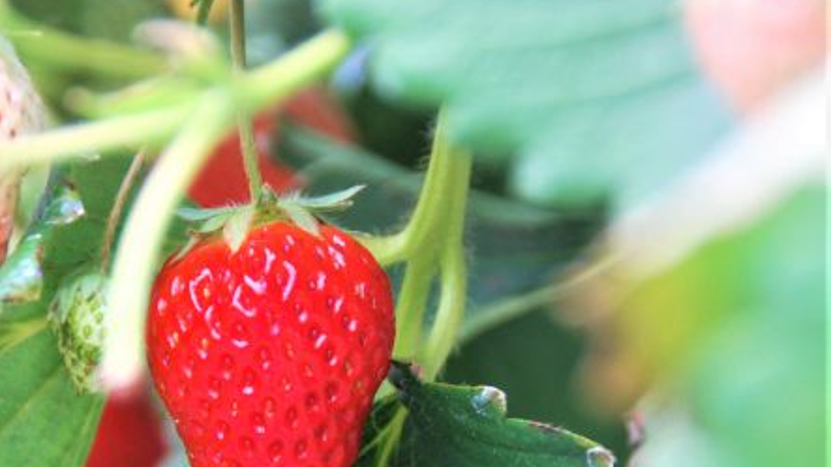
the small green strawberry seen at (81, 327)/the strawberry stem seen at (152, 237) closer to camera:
strawberry stem
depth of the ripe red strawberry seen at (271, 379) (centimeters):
34.5
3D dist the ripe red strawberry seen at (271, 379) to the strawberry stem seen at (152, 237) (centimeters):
7.2
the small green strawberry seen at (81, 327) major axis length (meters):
0.016
